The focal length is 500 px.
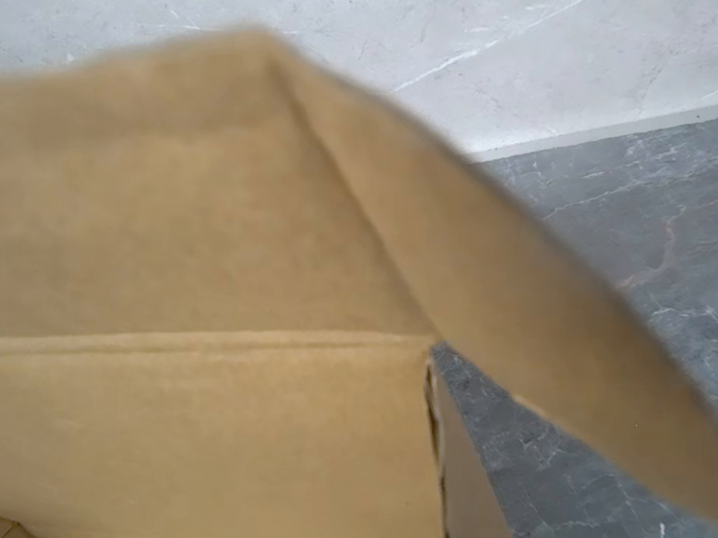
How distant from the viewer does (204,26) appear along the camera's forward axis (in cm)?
43.9

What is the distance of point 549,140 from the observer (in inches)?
16.96

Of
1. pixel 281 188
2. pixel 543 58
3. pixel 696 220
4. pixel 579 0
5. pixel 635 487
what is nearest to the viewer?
pixel 281 188

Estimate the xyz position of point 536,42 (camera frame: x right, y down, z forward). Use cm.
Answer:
(14.6, -17.4, 39.2)

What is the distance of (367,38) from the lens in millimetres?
419

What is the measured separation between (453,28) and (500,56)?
0.147ft

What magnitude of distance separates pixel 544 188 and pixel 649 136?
0.328 ft

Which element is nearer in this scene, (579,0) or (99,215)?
(99,215)

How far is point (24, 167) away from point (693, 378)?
0.965 ft

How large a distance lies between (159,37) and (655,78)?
0.41 meters

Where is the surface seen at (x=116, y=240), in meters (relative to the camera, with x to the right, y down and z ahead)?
(-0.027, -0.003, 0.067)

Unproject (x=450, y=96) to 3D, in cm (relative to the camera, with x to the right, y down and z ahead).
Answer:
(8.3, -14.2, 43.9)

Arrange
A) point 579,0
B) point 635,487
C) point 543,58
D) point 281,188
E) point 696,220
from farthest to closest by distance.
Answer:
point 543,58 > point 579,0 > point 696,220 > point 635,487 > point 281,188

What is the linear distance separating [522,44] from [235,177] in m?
0.41

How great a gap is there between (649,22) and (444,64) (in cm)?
16.8

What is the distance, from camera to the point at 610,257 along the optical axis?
12.56 inches

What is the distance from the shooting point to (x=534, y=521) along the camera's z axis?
0.24m

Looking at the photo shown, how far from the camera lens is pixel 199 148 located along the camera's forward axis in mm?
53

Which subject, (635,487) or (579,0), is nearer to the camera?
(635,487)

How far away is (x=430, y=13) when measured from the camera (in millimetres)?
395

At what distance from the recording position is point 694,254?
0.965 feet

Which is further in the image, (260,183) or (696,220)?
(696,220)

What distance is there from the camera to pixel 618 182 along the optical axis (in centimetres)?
35.6
